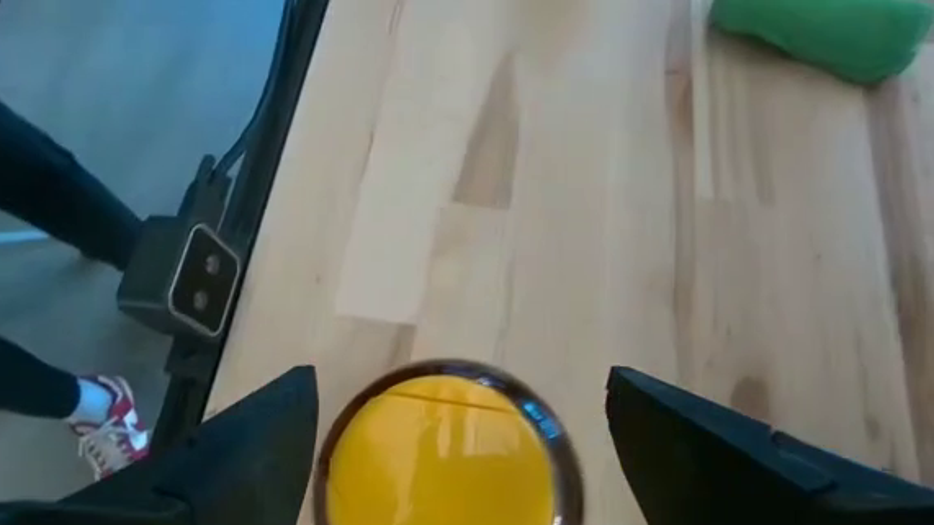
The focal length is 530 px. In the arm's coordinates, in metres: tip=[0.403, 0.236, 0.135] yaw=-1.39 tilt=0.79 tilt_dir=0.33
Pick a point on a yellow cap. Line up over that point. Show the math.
Yellow cap: at (440, 466)
Going straight down, the gripper lands at: (475, 396)
Gap right in the image: about -0.008 m
Gap up in the image: about -0.015 m
Image right, in the arm's axes = (cos(yaw), sin(yaw)) = (cos(-1.39), sin(-1.39)) = (0.180, -0.984)
Image up, in the arm's axes = (-sin(yaw), cos(yaw)) = (0.984, 0.180)
Move = gap right * image right + gap up * image up = -0.008 * (0.180, -0.984) + (-0.015) * (0.984, 0.180) = (-0.016, 0.005) m
Goal = tip + move = (0.403, 0.236) + (-0.016, 0.005) = (0.387, 0.241) m
Length of the move = sqrt((-0.016)^2 + 0.005^2) = 0.017 m
Lined up to begin with (within 0.02 m)? 0.017 < 0.02, so yes
